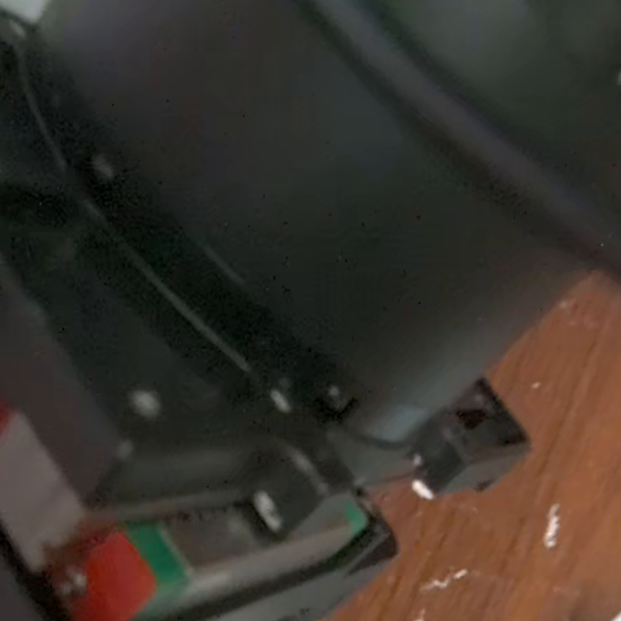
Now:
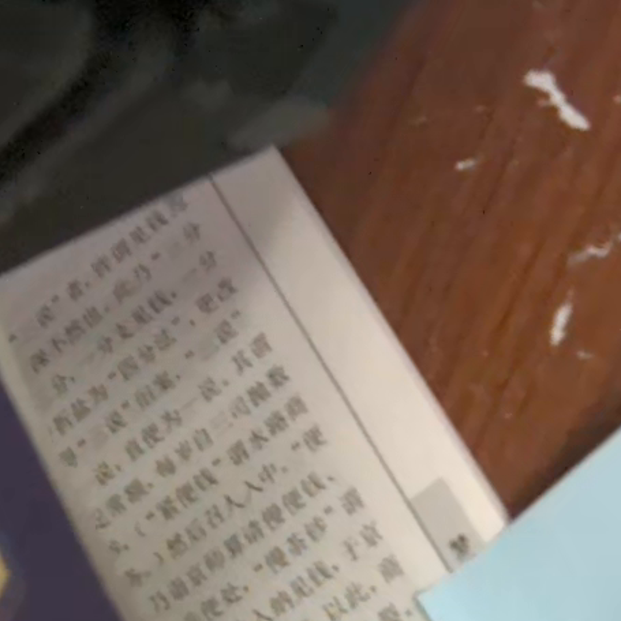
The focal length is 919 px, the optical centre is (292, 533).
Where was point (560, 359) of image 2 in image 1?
out of view
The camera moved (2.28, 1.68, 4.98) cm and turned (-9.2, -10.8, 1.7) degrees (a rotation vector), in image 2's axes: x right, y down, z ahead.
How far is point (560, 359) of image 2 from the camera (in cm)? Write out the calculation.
In image 1: out of view, so can't triangulate
Depth by eye: about 13.7 cm
